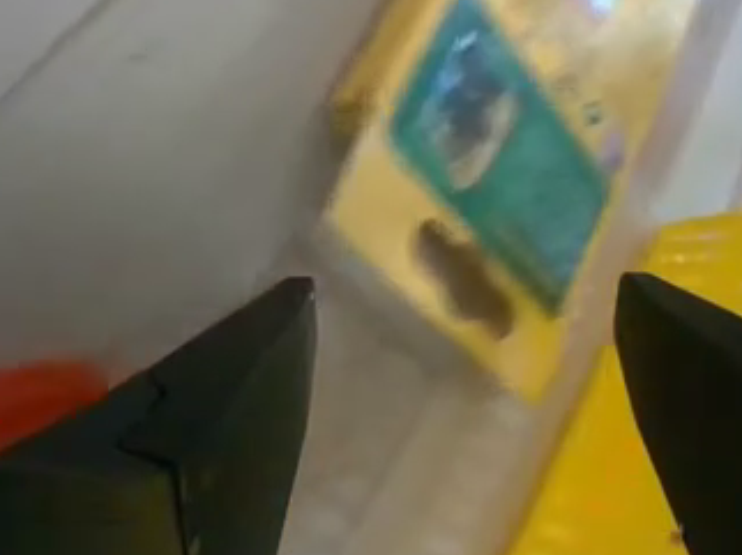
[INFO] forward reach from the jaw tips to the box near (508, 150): 3.3 centimeters
